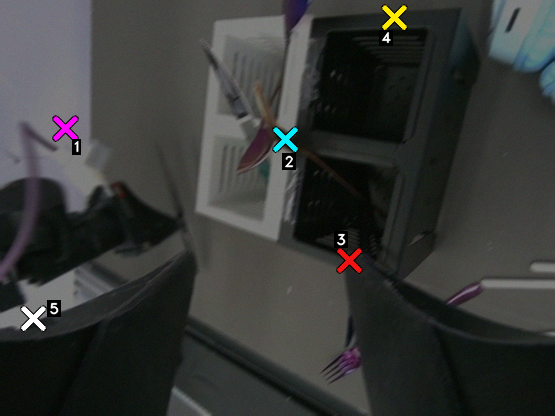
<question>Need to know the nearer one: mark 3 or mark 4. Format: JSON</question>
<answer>{"answer": "mark 3"}</answer>
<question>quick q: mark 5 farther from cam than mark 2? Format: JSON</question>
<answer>{"answer": true}</answer>
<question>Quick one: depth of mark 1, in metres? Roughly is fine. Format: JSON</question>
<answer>{"answer_m": 0.75}</answer>
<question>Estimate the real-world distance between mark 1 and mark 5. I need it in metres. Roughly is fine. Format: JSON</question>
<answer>{"answer_m": 0.45}</answer>
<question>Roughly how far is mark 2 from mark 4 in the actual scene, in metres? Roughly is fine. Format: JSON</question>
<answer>{"answer_m": 0.11}</answer>
